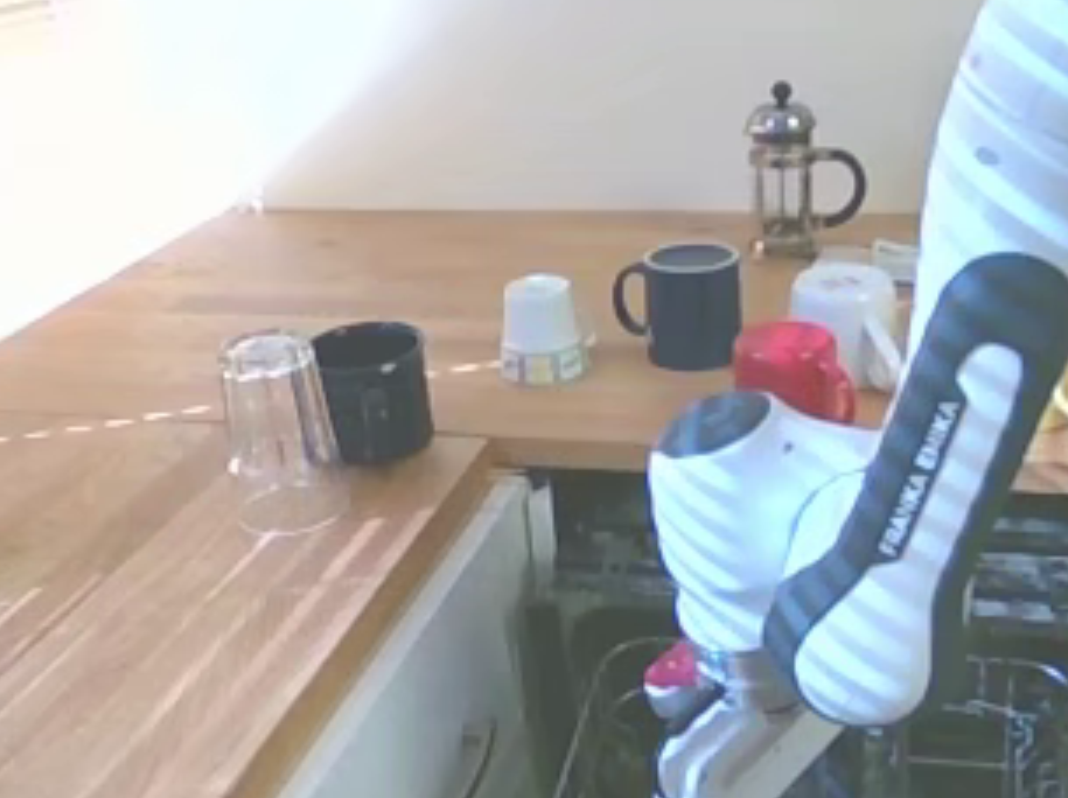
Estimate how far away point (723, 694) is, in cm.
81.2
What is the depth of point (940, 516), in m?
0.632
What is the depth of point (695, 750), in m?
0.799
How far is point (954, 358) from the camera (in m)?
0.606
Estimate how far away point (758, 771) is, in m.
0.832
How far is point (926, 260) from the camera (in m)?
0.632
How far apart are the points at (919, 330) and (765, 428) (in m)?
0.140
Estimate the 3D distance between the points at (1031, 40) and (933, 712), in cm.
31.9
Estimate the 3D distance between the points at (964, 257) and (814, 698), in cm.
22.8
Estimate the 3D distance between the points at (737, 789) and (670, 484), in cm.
19.9
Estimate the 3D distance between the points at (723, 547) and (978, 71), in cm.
28.7
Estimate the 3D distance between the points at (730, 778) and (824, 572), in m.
0.211
